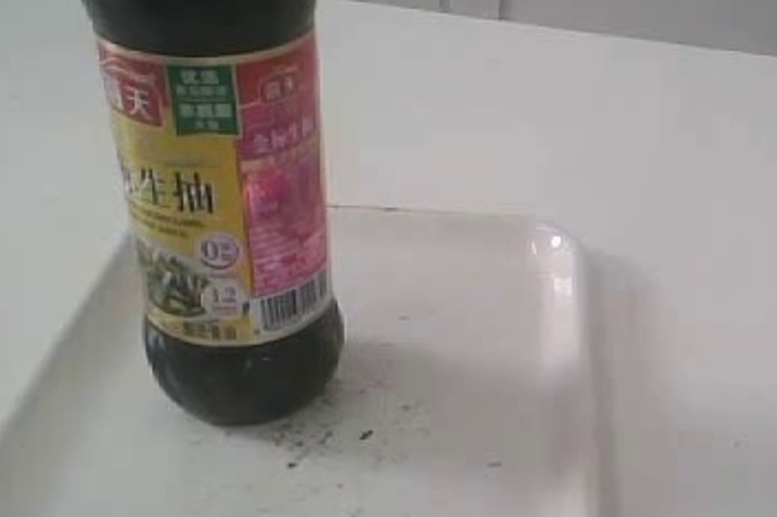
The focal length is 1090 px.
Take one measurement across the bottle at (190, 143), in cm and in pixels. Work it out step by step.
Actual size: about 5.9 cm
Opposite edges: (118, 148), (318, 135)
Size in the image = sqrt((318 - 118)^2 + (148 - 135)^2) = 200 px
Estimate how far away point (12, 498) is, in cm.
34.7
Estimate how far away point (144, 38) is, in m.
0.293
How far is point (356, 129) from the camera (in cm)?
57.5
